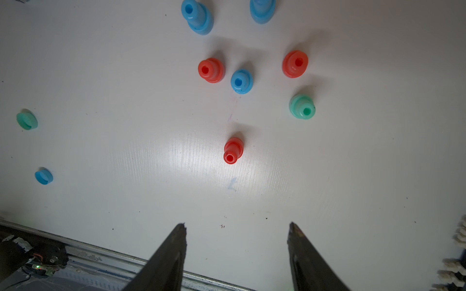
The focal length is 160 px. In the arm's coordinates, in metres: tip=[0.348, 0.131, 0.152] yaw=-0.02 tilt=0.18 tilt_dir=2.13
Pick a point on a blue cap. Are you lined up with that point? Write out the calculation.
Blue cap: at (44, 177)
Going straight down, the gripper lands at: (247, 148)
Error right in the image ≈ -0.355 m
Error up in the image ≈ -0.067 m
Image right, in the arm's axes = (cos(yaw), sin(yaw)) = (cos(-0.02), sin(-0.02)) = (1.000, -0.020)
Image up, in the arm's axes = (-sin(yaw), cos(yaw)) = (0.020, 1.000)
Move = error right × image right + error up × image up = -0.355 × (1.000, -0.020) + (-0.067) × (0.020, 1.000) = (-0.356, -0.060) m
Goal = tip + move = (0.348, 0.131) + (-0.356, -0.060) = (-0.008, 0.071) m
Length of the move = √((-0.356)² + (-0.060)²) = 0.361 m
Lined up (within 0.02 m)? 0.361 ≥ 0.02, so no
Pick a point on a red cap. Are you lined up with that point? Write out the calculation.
Red cap: at (211, 68)
Going straight down, the gripper lands at: (247, 148)
Error right in the image ≈ -0.038 m
Error up in the image ≈ 0.093 m
Image right, in the arm's axes = (cos(yaw), sin(yaw)) = (cos(-0.02), sin(-0.02)) = (1.000, -0.020)
Image up, in the arm's axes = (-sin(yaw), cos(yaw)) = (0.020, 1.000)
Move = error right × image right + error up × image up = -0.038 × (1.000, -0.020) + 0.093 × (0.020, 1.000) = (-0.036, 0.094) m
Goal = tip + move = (0.348, 0.131) + (-0.036, 0.094) = (0.312, 0.225) m
Length of the move = √((-0.036)² + 0.094²) = 0.101 m
Lined up (within 0.02 m)? 0.101 ≥ 0.02, so no
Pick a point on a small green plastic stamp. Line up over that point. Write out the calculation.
Small green plastic stamp: at (301, 104)
Going straight down, the gripper lands at: (247, 148)
Error right in the image ≈ 0.056 m
Error up in the image ≈ 0.061 m
Image right, in the arm's axes = (cos(yaw), sin(yaw)) = (cos(-0.02), sin(-0.02)) = (1.000, -0.020)
Image up, in the arm's axes = (-sin(yaw), cos(yaw)) = (0.020, 1.000)
Move = error right × image right + error up × image up = 0.056 × (1.000, -0.020) + 0.061 × (0.020, 1.000) = (0.057, 0.060) m
Goal = tip + move = (0.348, 0.131) + (0.057, 0.060) = (0.405, 0.191) m
Length of the move = √(0.057² + 0.060²) = 0.083 m
Lined up to begin with (within 0.02 m)? 0.083 ≥ 0.02, so no
